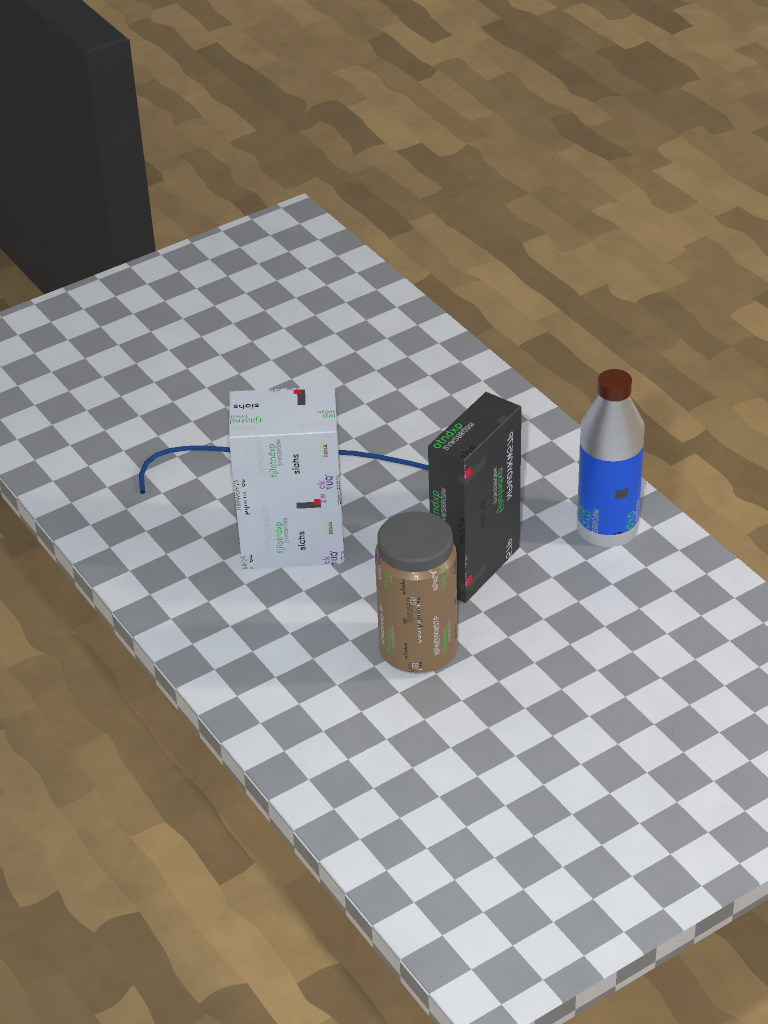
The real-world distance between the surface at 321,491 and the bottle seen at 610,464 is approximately 0.9 feet.
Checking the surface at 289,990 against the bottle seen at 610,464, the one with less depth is the bottle seen at 610,464.
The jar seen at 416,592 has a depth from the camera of 5.9 feet.
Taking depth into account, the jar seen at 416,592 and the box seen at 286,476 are 0.6 feet apart.
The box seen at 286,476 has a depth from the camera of 6.3 feet.
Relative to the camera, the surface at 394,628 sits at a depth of 6.0 feet.
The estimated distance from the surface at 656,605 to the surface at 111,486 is 1.8 feet.
